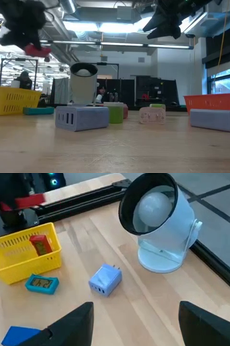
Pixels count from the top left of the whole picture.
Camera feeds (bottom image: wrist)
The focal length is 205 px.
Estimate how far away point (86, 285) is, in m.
0.434
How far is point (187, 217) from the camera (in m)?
0.347
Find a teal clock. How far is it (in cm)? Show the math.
Pixel: (42, 283)
Opposite edges: (26, 282), (57, 286)
Size in pixels = √((57 − 26)² + (286 − 282)²) = 31 px
Physical size ≈ 6.8 cm
Depth = focal length × physical size / size in pixels = 205 × 6.8 / 31 = 45.0 cm
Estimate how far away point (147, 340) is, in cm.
34.8
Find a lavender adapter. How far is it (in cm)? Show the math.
Pixel: (106, 279)
Opposite edges: (96, 290), (116, 266)
Size in pixels = √((116 − 96)² + (290 − 266)²) = 31 px
Physical size ≈ 6.3 cm
Depth = focal length × physical size / size in pixels = 205 × 6.3 / 31 = 41.7 cm
